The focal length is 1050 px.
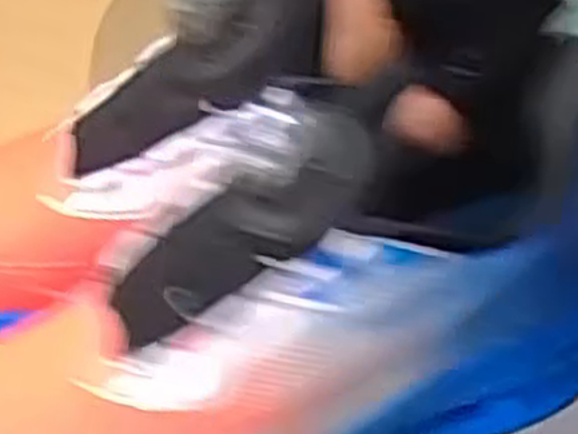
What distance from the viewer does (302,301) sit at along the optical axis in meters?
0.30

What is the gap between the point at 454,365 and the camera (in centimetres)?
32.3

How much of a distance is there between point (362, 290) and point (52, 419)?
0.10 metres

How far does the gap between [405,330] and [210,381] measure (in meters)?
0.06

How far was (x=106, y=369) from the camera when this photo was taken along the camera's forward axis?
0.32 meters

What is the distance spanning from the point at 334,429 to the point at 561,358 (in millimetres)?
81

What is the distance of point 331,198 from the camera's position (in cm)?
29.5

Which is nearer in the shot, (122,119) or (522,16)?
(522,16)

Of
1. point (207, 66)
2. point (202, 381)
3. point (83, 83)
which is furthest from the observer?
point (83, 83)

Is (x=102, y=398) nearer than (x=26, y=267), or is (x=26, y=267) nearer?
(x=102, y=398)

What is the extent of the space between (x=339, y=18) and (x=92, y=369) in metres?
0.13

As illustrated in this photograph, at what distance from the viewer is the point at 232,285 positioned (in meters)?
0.30

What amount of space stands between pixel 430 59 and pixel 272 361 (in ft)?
0.34

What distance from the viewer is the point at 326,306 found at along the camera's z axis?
0.30 meters

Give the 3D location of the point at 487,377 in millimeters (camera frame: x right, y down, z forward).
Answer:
(64, 52, 334)

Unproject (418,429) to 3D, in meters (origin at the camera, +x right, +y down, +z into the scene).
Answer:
(0.042, 0.069, 0.335)

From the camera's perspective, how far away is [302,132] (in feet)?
0.97

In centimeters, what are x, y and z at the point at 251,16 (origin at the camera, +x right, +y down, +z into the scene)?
(-1.2, -6.4, 34.4)

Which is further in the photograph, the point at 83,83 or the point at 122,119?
the point at 83,83

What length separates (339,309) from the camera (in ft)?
0.98

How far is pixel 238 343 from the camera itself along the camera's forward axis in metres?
0.30

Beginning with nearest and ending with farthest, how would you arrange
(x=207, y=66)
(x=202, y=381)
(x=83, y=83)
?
(x=202, y=381)
(x=207, y=66)
(x=83, y=83)

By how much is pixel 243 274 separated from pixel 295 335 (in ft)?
0.08
